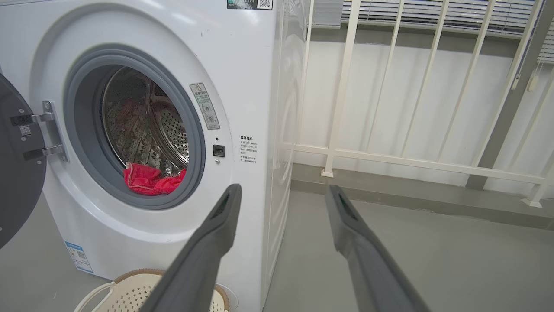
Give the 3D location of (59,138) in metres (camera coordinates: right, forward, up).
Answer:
(-0.489, 0.460, 0.077)

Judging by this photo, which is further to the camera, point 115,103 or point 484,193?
point 484,193

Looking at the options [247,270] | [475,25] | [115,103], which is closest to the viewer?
[247,270]

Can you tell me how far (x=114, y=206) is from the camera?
1.666ft

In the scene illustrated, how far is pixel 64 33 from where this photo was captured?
0.370 m

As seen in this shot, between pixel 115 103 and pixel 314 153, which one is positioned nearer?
pixel 115 103

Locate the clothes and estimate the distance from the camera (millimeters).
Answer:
(149, 180), 530 millimeters

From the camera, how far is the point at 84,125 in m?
0.465

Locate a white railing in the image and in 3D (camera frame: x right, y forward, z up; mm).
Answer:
(379, 99), at (550, 1127, 391)

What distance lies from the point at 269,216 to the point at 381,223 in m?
0.785

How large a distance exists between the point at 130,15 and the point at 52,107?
0.286 metres

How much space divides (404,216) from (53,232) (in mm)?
1575

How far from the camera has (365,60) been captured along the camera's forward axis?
1.175 metres

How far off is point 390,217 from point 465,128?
0.703m

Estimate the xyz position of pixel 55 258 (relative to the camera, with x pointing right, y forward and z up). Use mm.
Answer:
(-764, 695, -297)

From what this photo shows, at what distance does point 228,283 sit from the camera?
50.3 centimetres

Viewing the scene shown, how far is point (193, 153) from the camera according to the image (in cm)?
40.1

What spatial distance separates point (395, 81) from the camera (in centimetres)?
116.4

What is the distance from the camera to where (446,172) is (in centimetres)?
130.1
